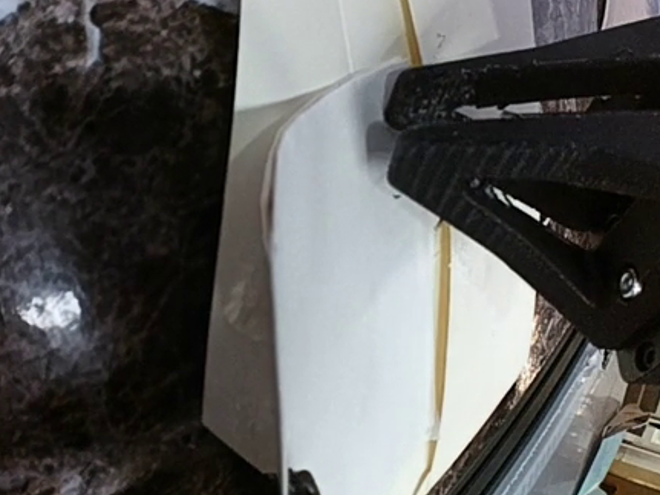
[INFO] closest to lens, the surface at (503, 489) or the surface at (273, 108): The surface at (273, 108)
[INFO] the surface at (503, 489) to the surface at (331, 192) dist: 252 mm
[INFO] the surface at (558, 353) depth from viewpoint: 308 mm
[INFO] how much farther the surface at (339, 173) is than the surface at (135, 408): 21 mm
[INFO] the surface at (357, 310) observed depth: 122 mm
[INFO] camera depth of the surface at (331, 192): 107 mm
